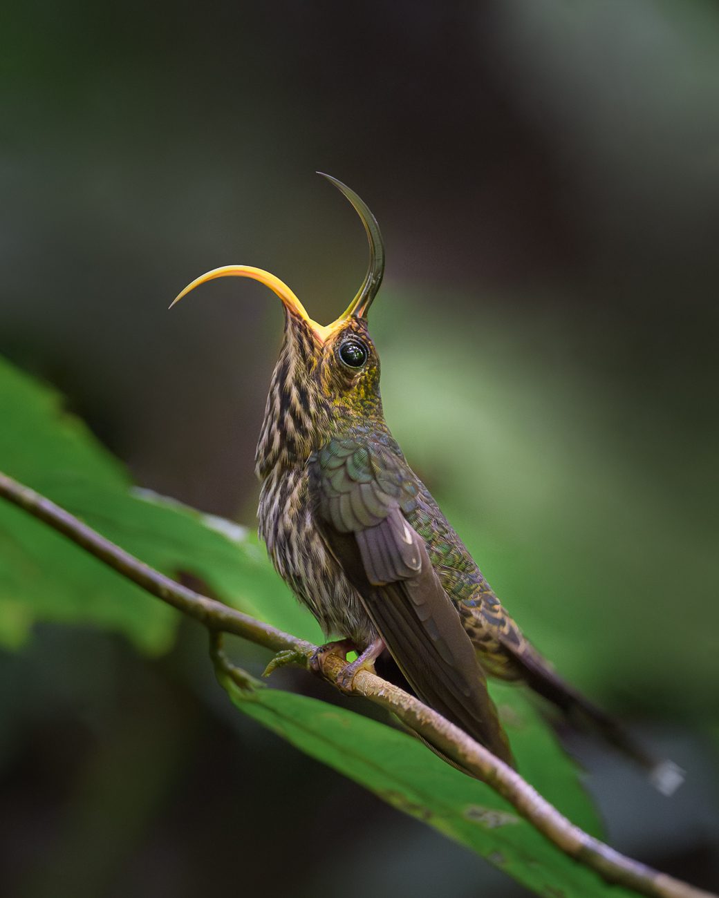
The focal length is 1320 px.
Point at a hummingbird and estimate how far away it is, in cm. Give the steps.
Location: (383, 527)
Opposite edges: (234, 266), (513, 765)
Apparent span = sqrt((513 - 234)**2 + (765 - 266)**2) = 572 px
True span ~ 9.8 cm
Depth = focal length * true span / apparent span = 1320 * 9.8 / 572 = 22.6 cm
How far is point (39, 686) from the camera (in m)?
0.291
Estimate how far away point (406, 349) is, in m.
0.262
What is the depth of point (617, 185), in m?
0.279
